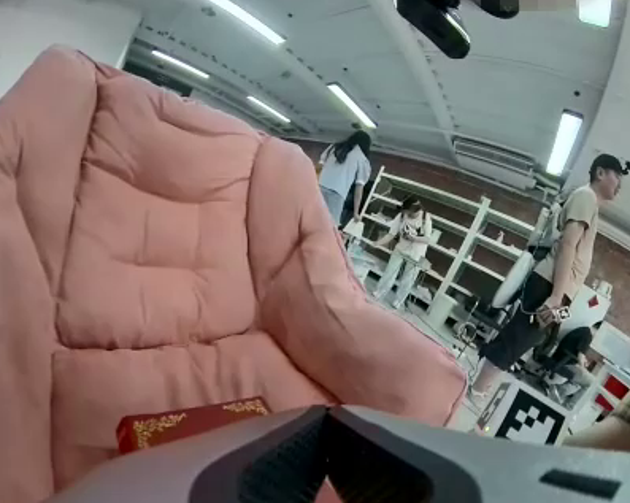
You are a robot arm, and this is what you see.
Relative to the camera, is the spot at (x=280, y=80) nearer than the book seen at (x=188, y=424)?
No
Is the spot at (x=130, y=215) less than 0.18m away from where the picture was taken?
No
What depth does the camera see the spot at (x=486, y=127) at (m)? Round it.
I'd estimate 2.98m.
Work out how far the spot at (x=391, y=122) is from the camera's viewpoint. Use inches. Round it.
It's about 166in away.
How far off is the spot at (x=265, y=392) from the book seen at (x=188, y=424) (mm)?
Roughly 159mm.
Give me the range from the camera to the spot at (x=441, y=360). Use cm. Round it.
Depth: 30cm.
